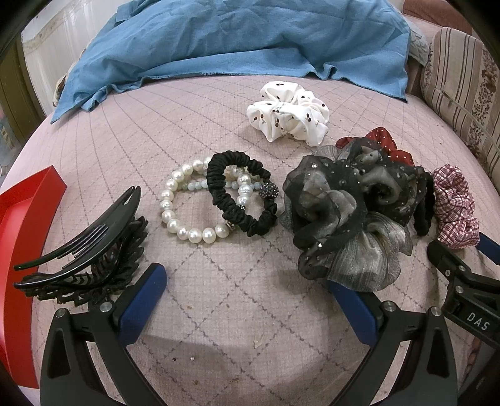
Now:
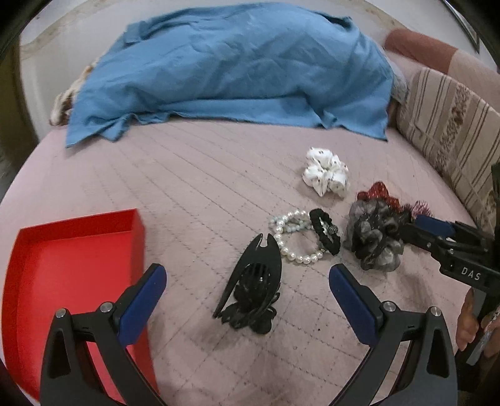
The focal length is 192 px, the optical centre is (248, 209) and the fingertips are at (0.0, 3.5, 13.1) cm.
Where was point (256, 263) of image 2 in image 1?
[104, 224]
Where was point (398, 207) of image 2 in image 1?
[408, 164]
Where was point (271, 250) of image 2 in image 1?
[125, 208]
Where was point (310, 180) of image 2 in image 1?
[253, 117]
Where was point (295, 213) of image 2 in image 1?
[206, 162]
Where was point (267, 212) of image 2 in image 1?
[177, 163]
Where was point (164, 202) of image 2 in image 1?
[89, 160]
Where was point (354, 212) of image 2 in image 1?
[305, 159]
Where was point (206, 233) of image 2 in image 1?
[102, 189]
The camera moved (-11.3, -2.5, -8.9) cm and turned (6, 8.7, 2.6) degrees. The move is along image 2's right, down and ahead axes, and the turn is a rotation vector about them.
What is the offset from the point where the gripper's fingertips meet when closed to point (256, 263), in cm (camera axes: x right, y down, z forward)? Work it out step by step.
In image 1: (104, 224)
Lens distortion: too large to triangulate
Estimated depth: about 17.0 cm
Right of the camera = (x - centre x) * depth / focal length = (256 - 248) * 17.0 / 192 = 0.7 cm
Down from the camera = (y - centre y) * depth / focal length = (263 - 209) * 17.0 / 192 = 4.8 cm
From the fingertips = (right, down, depth) - fingertips = (0.7, 4.8, 17.0) - (0.0, 3.5, 13.1) = (0.7, 1.3, 3.9) cm
Would the fingertips close on that exact spot? no
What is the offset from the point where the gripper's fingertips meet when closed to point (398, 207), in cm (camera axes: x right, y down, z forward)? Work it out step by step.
In image 1: (408, 164)
Lens distortion: too large to triangulate
Estimated depth: about 22.8 cm
Right of the camera: about 22.9 cm
Down from the camera: about -0.3 cm
From the fingertips = (right, down, depth) - fingertips = (22.9, -0.3, 22.8) - (0.0, 3.5, 13.1) = (22.9, -3.8, 9.7) cm
Would the fingertips close on that exact spot? no
